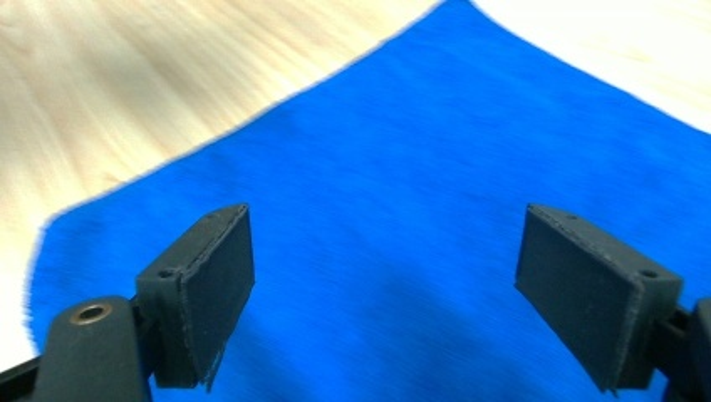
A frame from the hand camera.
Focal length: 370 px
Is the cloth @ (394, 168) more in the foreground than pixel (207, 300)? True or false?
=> False.
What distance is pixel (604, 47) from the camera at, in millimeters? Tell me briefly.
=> The camera sees pixel (604, 47) at a depth of 228 millimeters.
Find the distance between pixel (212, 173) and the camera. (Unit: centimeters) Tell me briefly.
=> Relative to the camera, pixel (212, 173) sits at a depth of 18.0 centimeters.
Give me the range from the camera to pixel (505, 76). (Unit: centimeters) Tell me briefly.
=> Seen from the camera, pixel (505, 76) lies at a depth of 21.3 centimeters.
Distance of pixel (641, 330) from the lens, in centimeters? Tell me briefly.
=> From the viewpoint of this photo, pixel (641, 330) is 6.5 centimeters away.
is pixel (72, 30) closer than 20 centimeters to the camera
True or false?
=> False.
